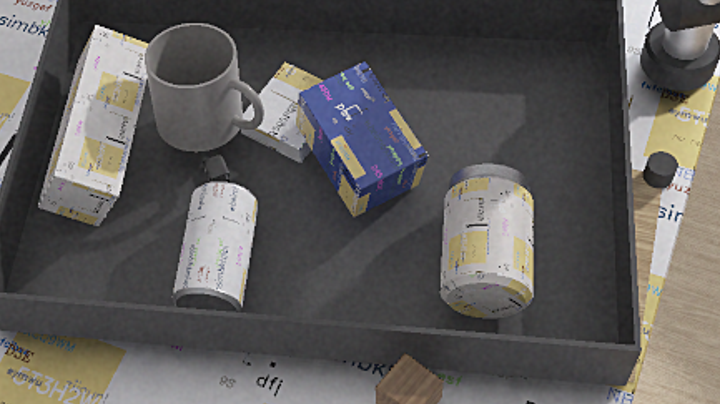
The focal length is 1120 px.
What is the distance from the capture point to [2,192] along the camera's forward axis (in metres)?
1.073

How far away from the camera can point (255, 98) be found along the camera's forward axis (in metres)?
1.089

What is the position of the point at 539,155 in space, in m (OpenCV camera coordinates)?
(0.182, -0.048, 1.170)

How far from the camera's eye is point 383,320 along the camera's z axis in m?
1.075

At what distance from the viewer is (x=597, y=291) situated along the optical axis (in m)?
1.088

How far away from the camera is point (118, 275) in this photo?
1.104 meters

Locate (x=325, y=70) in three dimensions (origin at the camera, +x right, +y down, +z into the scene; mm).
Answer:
(-38, -144, 1234)

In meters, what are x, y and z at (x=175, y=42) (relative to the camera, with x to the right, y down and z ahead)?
(-0.188, -0.163, 1.132)

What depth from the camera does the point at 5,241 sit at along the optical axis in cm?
108.7

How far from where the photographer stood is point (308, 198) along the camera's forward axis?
3.765 ft

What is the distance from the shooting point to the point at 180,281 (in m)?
1.036

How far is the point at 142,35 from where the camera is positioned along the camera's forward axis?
126.7 centimetres

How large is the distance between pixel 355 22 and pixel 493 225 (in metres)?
0.331
